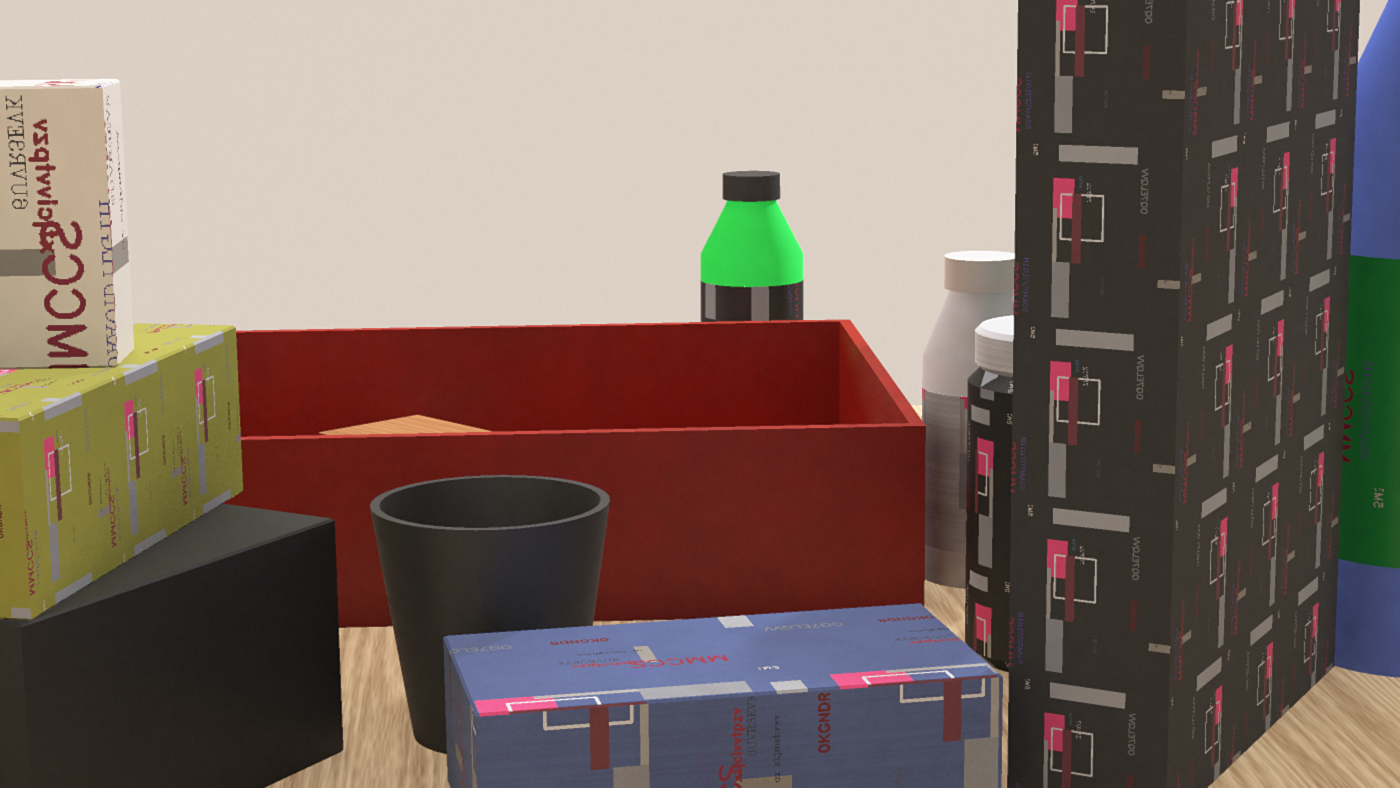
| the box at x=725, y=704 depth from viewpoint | 72.7 centimetres. |
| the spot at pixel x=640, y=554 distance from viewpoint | 97.5 centimetres. |
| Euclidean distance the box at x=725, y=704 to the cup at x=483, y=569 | 11.0 centimetres. |
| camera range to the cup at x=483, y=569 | 80.0 centimetres. |
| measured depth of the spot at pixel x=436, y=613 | 80.9 centimetres. |
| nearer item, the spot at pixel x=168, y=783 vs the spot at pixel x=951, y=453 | The spot at pixel x=168, y=783. |
